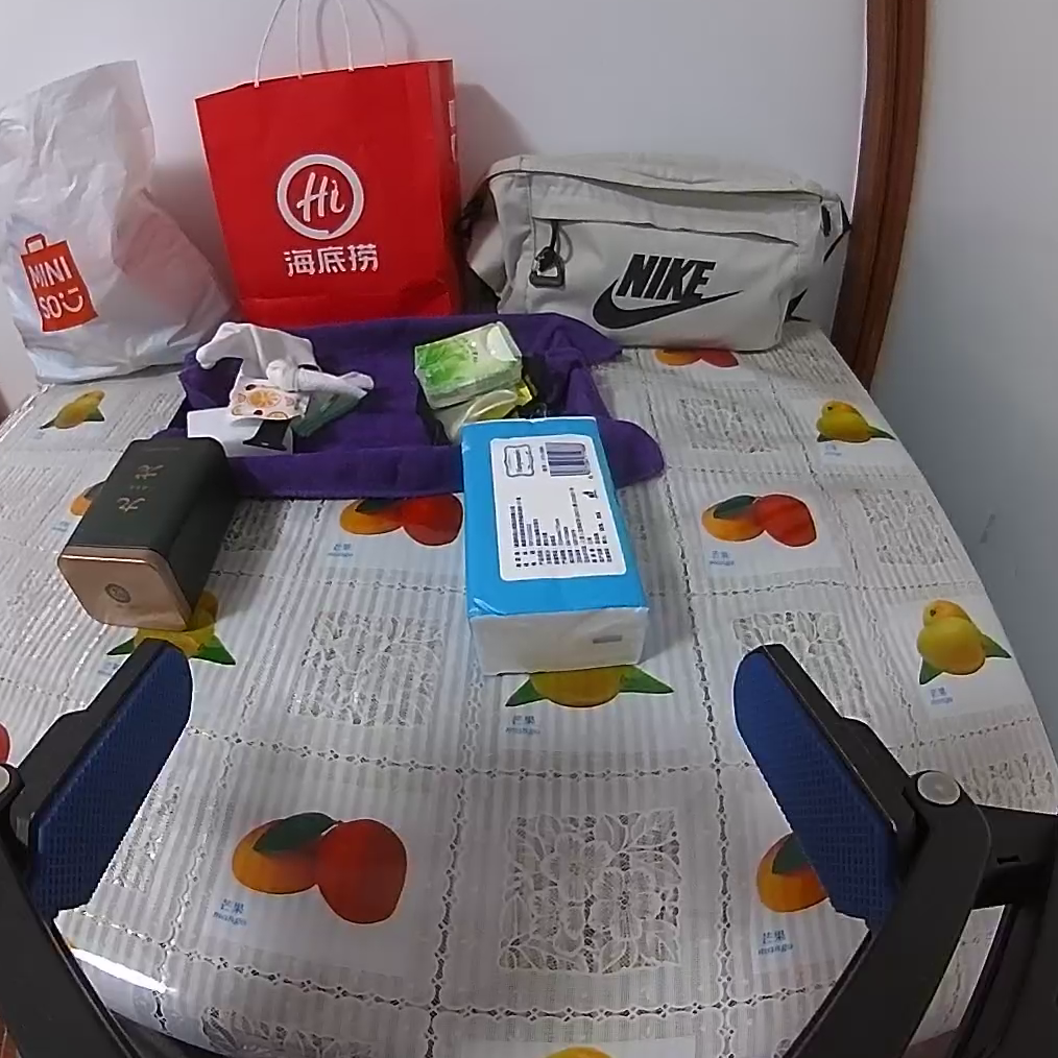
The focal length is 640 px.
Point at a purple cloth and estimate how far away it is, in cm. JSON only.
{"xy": [378, 451], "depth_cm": 43.4}
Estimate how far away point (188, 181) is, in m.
0.661
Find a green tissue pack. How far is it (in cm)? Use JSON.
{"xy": [477, 361], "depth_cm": 48.7}
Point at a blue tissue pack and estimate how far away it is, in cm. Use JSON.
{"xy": [557, 597], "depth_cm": 30.5}
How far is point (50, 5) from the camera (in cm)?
50.8
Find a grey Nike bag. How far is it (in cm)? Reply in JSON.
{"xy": [645, 248], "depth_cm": 55.2}
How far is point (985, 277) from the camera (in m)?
0.462
